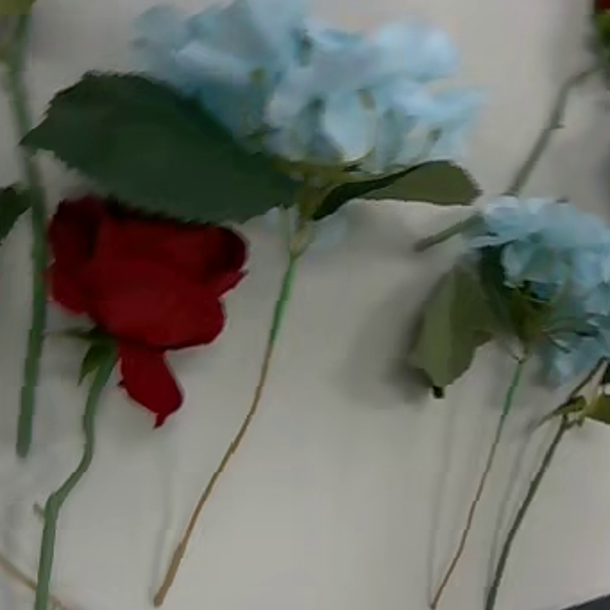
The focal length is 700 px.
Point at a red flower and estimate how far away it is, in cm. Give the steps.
Pixel: (147, 288)
Edges: (50, 268), (215, 337)
Size in the image = sqrt((215 - 50)^2 + (337 - 268)^2) = 179 px
Physical size ≈ 7.2 cm
Distance from the camera = focal length * physical size / size in the image = 700 * 7.2 / 179 = 28.2 cm
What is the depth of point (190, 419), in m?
0.368
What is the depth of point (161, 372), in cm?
30.7
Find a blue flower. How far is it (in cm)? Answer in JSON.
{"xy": [589, 283], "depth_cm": 44.5}
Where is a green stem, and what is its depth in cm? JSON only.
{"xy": [52, 510], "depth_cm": 31.7}
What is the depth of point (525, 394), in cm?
54.7
